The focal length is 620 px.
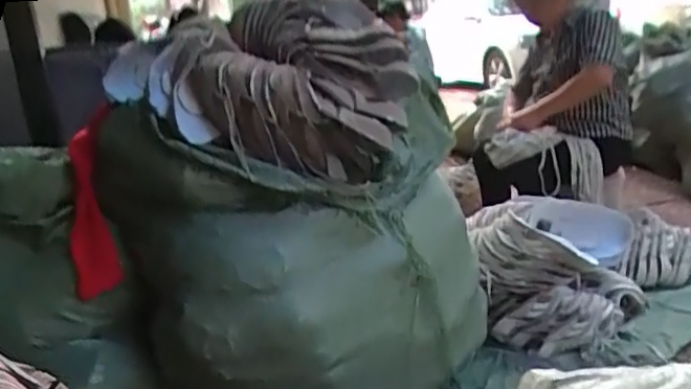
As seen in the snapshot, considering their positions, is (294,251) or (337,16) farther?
(337,16)

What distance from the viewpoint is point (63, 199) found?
1.140 metres

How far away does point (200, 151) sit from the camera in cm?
98.4

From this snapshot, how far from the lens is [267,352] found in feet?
3.267

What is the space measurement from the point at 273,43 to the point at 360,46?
43.6 centimetres

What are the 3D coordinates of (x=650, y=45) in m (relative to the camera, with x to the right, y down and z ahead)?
(0.659, -0.322, 1.331)

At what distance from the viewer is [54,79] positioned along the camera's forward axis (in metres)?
1.512

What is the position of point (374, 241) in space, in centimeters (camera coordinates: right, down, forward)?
(4.8, 7.7, 102.5)

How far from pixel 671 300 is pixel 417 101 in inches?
31.56

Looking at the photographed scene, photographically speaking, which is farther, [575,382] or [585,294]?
[585,294]

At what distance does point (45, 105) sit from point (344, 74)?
882 mm

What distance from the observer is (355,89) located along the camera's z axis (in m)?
1.053

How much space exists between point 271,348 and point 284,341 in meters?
0.025

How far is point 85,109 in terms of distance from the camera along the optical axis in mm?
1553

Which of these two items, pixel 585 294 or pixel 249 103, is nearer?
pixel 249 103

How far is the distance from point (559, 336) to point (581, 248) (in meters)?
0.199

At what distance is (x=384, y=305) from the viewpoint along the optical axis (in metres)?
1.027

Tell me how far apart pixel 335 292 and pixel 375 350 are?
13.4cm

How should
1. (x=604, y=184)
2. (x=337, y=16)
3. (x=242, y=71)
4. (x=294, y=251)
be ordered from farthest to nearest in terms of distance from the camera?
(x=604, y=184)
(x=337, y=16)
(x=242, y=71)
(x=294, y=251)

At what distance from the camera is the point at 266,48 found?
1418mm

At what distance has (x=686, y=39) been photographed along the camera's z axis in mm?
1290

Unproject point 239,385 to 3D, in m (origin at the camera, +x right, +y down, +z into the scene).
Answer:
(-0.179, 0.323, 1.040)

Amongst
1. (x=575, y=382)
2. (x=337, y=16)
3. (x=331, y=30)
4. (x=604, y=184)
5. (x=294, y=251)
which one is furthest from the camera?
(x=604, y=184)
